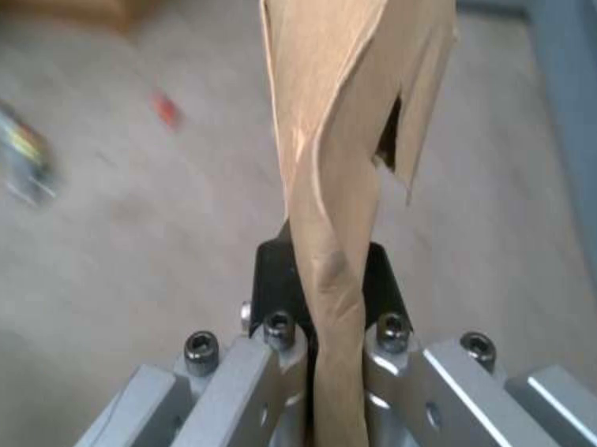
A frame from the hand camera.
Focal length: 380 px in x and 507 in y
Input: Give the depth of the spot at 465,251 relative to the camera. In cm, please. Round it. Don't use digits.
Output: sixty-seven centimetres
Input: Camera distance of the spot at 502,329, in cm? Round it. Don't use digits.
Output: fifty-eight centimetres
Input: Estimate the distance between the camera and the spot at 542,337. In cm, please. Round it. Don't use digits.
Output: fifty-eight centimetres
Input: From where this photo was taken, how far away is the spot at 223,321, in cm? Round it. Don't use digits.
Output: fifty-eight centimetres
Input: what depth is the spot at 441,305 at
In cm, please. Round it. Don't use digits.
Output: sixty-one centimetres
Input: Find the distance between the spot at 510,327 and the camera. In cm, please. Round it. Don't use digits.
Output: fifty-nine centimetres
Input: Distance of the spot at 541,306 from the lens, in cm? Round it. Don't use digits.
Output: sixty-one centimetres
